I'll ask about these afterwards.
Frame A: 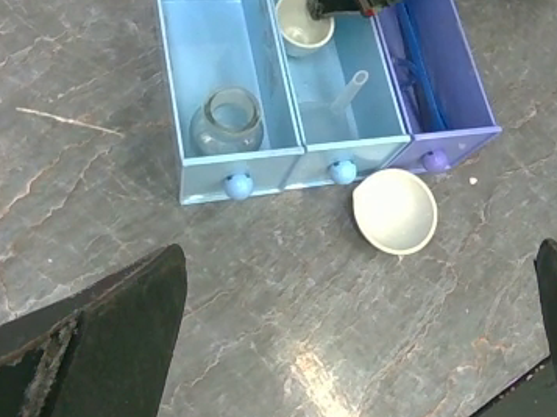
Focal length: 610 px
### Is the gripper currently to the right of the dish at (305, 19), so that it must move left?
yes

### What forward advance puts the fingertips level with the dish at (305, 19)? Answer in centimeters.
31

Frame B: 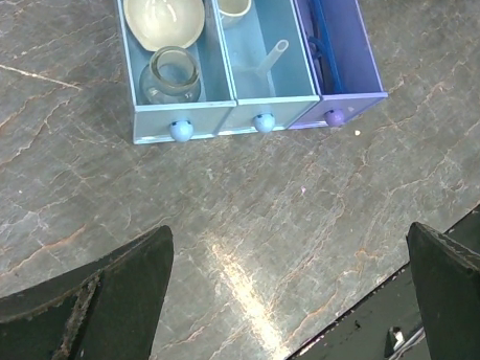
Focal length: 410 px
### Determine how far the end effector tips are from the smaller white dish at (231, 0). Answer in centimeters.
32

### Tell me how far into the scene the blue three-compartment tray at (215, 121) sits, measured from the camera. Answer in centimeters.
34

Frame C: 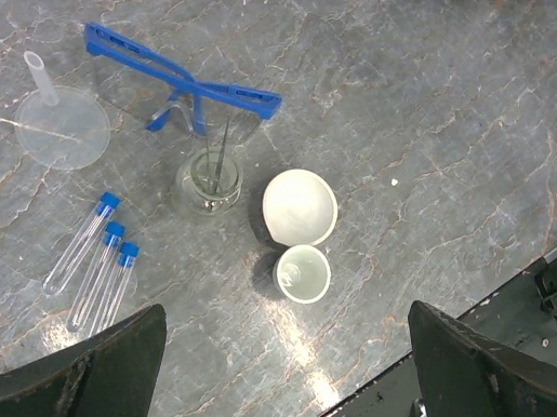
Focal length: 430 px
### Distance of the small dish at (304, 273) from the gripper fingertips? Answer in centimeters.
19

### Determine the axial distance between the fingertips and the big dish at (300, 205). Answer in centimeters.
18

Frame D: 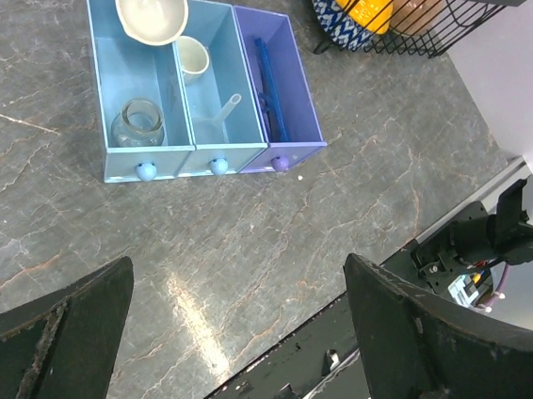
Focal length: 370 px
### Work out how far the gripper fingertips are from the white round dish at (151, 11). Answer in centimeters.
29

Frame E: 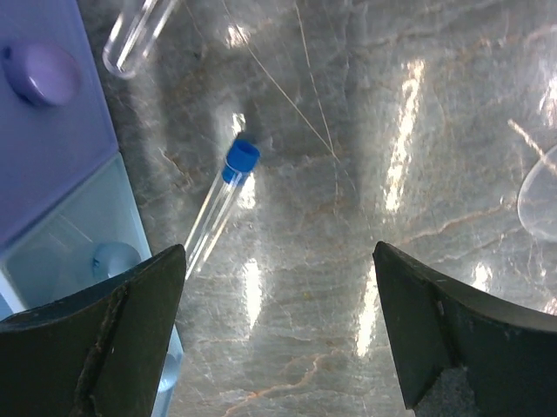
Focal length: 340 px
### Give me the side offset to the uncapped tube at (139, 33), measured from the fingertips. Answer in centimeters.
left: 5

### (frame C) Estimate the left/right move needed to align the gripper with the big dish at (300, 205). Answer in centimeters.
right: 1

